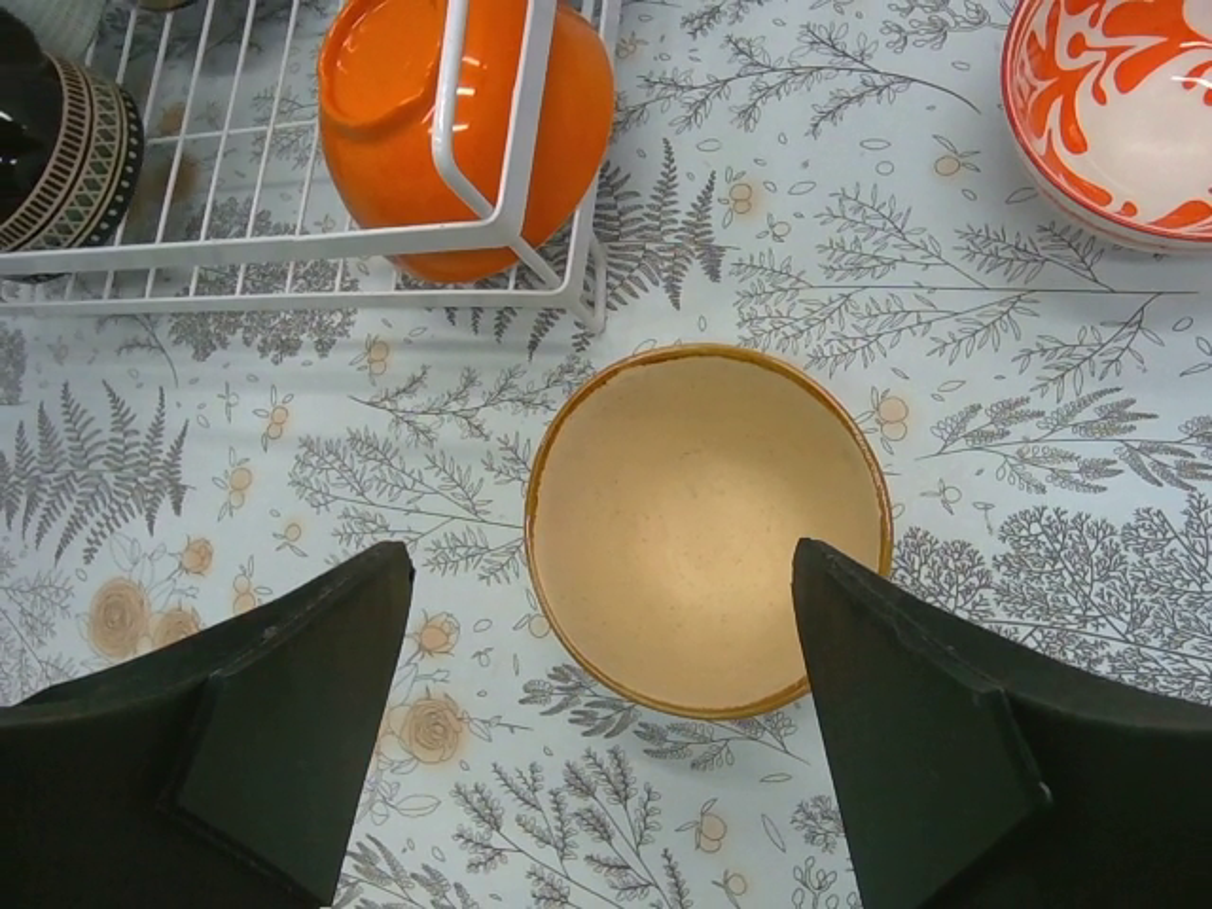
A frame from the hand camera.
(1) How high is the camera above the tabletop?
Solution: The camera is at 28.5 cm.
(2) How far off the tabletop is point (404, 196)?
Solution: Its height is 8.9 cm.
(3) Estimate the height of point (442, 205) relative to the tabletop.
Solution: It's 8.6 cm up.
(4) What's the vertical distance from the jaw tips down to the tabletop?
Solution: The drop is 14.3 cm.
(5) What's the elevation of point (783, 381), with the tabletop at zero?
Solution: Its height is 6.2 cm.
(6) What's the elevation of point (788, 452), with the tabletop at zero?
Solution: It's 4.4 cm up.
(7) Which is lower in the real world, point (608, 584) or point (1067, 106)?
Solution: It's point (1067, 106).
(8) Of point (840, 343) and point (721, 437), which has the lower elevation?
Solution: Point (840, 343) is lower.
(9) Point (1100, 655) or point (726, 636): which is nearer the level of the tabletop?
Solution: Point (1100, 655) is lower.
